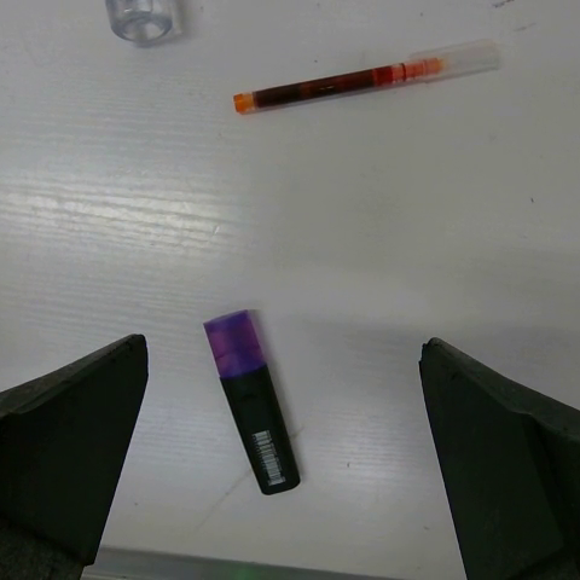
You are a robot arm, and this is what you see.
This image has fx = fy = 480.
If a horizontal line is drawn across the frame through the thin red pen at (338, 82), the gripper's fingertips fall below it.
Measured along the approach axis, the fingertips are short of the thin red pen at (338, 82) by 0.16 metres.
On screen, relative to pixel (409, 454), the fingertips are higher.
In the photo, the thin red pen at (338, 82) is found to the right of the gripper.
